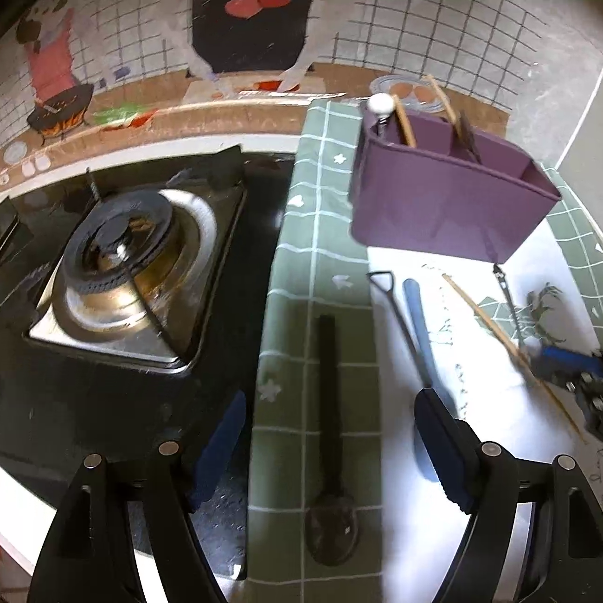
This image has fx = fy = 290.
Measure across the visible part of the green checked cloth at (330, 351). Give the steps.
Physical size: about 7.8 cm
Edge pixels: (260, 351), (375, 352)
Apparent size = sqrt((375 - 260)^2 + (352 - 351)^2) = 115 px
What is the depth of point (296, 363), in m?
0.182
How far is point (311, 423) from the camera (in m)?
0.165
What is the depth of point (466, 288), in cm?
24.1
